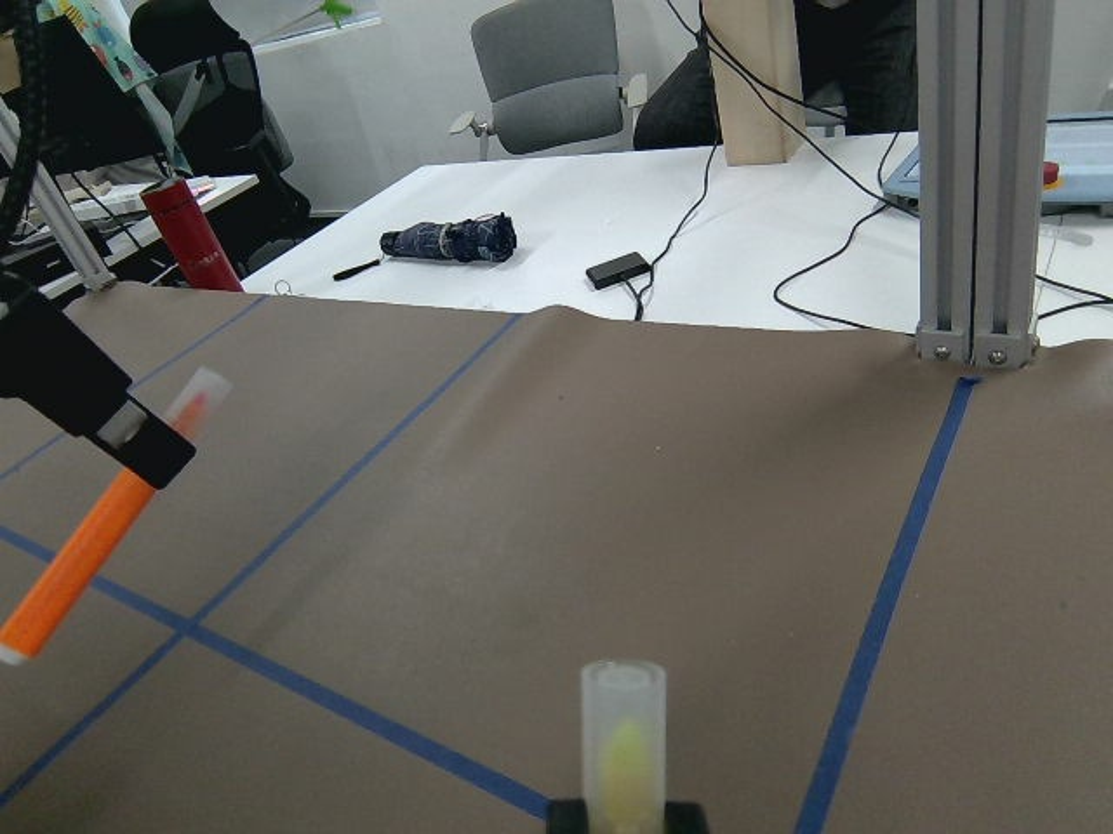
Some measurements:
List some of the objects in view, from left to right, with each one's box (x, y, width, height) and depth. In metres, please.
1. red cylindrical bottle: [141, 177, 102, 115]; 1.107 m
2. dark blue folded umbrella: [381, 214, 136, 48]; 1.141 m
3. gray office chair: [449, 0, 198, 160]; 2.434 m
4. black power adapter: [586, 252, 64, 38]; 1.017 m
5. gray office chair: [805, 82, 42, 55]; 1.404 m

